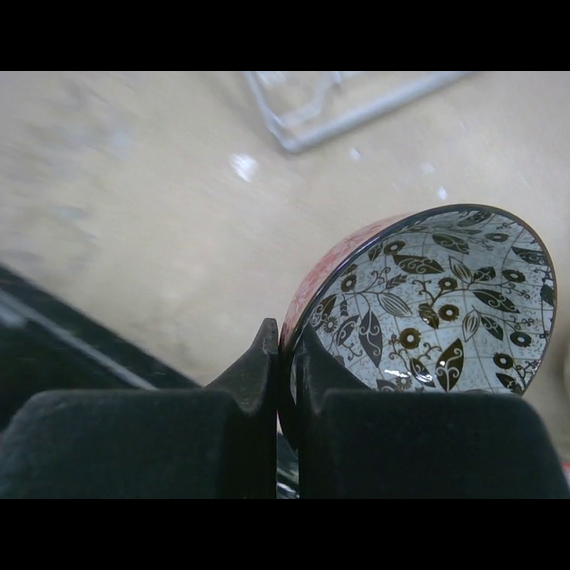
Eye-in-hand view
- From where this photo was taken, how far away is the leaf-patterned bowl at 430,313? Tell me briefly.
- Roughly 16.4 cm.
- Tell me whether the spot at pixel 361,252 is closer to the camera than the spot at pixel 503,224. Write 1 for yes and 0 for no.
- 1
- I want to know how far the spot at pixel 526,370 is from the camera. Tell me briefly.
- Close to 15.1 cm.
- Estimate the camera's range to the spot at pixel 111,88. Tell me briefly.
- I'd say 29.1 cm.
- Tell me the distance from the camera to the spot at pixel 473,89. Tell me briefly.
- 25.0 cm, roughly.
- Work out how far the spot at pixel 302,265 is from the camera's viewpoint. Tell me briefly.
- Looks like 28.2 cm.
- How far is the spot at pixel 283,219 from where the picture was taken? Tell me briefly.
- Around 28.1 cm.
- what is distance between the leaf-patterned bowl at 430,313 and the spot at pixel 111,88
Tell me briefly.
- Roughly 30.0 cm in a straight line.
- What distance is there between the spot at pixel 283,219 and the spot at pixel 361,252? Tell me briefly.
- My estimate is 18.2 cm.
